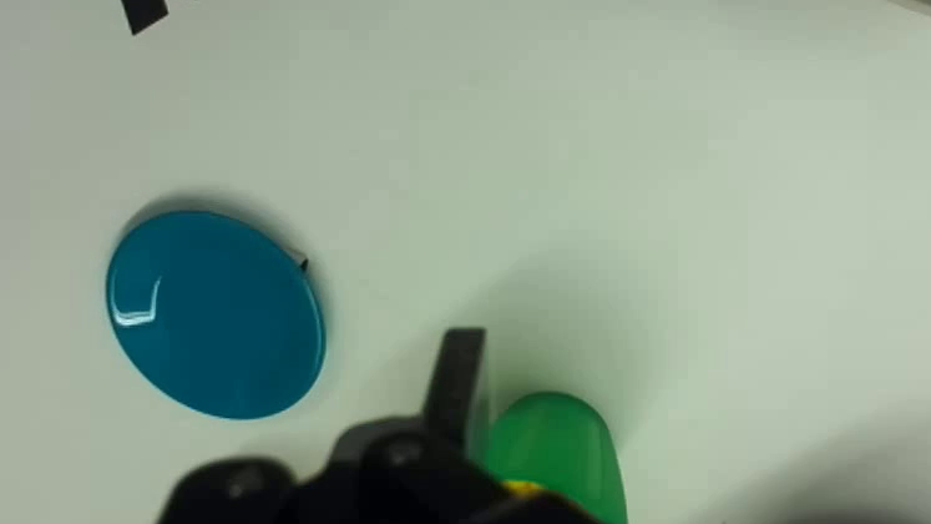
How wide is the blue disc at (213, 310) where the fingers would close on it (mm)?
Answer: Roughly 97 millimetres.
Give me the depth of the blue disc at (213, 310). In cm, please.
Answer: Roughly 38.5 centimetres.
